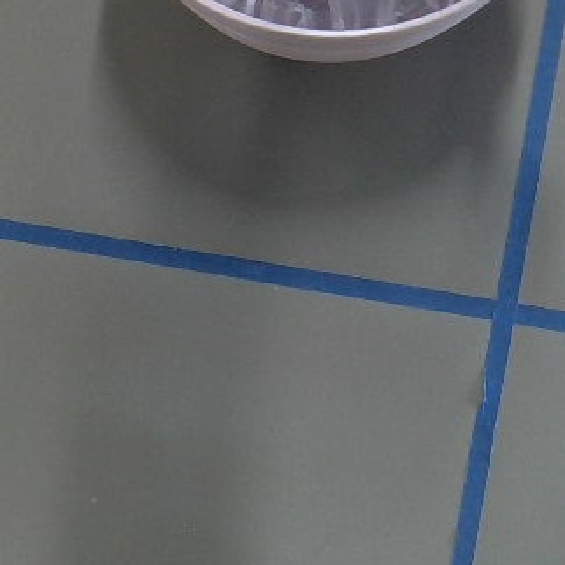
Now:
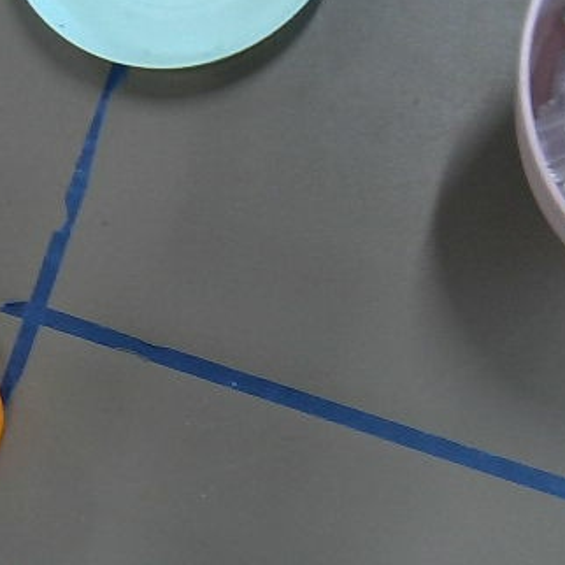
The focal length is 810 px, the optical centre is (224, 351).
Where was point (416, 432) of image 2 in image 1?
[110, 239]
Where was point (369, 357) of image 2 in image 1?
[55, 173]
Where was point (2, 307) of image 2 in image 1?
out of view
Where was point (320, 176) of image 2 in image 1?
out of view
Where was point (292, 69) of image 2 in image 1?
out of view
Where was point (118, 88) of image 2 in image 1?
out of view
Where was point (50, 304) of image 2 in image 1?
out of view
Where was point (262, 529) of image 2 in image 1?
out of view
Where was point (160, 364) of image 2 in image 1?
out of view
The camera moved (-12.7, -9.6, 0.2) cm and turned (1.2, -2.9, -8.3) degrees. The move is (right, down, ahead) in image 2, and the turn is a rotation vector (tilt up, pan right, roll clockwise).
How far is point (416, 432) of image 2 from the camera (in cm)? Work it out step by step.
Same point in image 1: (110, 239)
Lens distortion: small
Corrected for the turn = (110, 239) rotated by (-1.2, 2.9, 8.3) degrees = (168, 245)
Parallax in x = 168 - 416 = -248 px
Pixels from centre = 168 - 224 = -56 px
Depth = (focal length × move right - pixels from centre × move ahead) / parallax = (810 × (-12.7) - (-56) × 0.2) / (-248) = (-10287 - (-11.2)) / (-248) = -10275.8 / (-248) = 41.4 cm
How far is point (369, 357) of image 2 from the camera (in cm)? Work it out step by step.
Same point in image 1: (55, 173)
Lens distortion: small
Corrected for the turn = (55, 173) rotated by (-1.2, 2.9, 8.3) degrees = (124, 173)
Parallax in x = 124 - 369 = -245 px
Pixels from centre = 124 - 224 = -100 px
Depth = (focal length × move right - pixels from centre × move ahead) / parallax = (810 × (-12.7) - (-100) × 0.2) / (-245) = (-10287 - (-20)) / (-245) = -10267 / (-245) = 41.9 cm
